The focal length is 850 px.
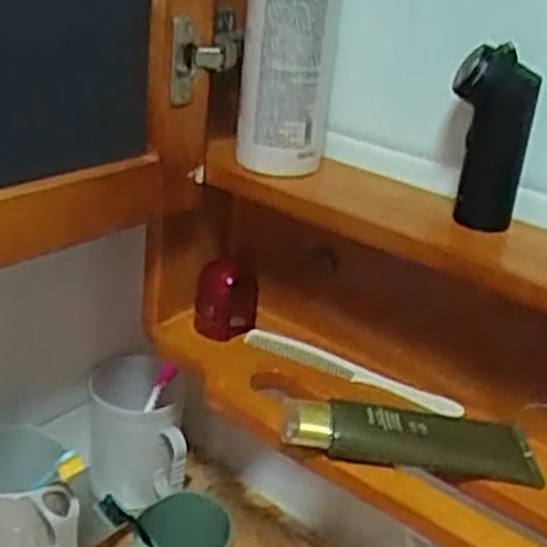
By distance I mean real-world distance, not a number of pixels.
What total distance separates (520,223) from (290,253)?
20.4 centimetres

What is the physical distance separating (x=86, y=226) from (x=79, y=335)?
14.9cm

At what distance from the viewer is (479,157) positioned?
0.561m

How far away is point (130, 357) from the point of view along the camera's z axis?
88.0cm

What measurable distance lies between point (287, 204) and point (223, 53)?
119 millimetres

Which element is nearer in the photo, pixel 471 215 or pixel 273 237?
pixel 471 215

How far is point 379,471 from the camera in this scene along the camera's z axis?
582 millimetres

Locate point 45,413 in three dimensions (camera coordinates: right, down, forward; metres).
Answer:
(-0.195, 0.119, 0.735)

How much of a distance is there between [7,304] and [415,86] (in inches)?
14.47

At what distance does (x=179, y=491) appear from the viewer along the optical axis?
2.624 ft

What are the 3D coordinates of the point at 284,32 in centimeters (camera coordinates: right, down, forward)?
(0.8, -16.8, 58.4)

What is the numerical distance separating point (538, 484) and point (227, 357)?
258 millimetres

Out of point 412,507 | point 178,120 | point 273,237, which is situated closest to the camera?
point 412,507

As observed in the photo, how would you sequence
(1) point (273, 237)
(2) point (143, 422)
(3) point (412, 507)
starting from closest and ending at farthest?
1. (3) point (412, 507)
2. (1) point (273, 237)
3. (2) point (143, 422)

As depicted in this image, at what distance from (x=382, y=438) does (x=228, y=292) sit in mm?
199

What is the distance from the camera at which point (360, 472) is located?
58.4cm

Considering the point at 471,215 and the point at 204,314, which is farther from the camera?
the point at 204,314

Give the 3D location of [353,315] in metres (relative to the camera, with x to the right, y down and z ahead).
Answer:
(0.074, 0.038, 0.795)

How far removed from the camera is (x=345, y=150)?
0.670 meters

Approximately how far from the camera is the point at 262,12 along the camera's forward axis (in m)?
0.585

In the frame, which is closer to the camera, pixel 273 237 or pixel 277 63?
pixel 277 63

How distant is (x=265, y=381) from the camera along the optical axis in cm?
69.2

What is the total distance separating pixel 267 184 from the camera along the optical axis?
65.0 cm
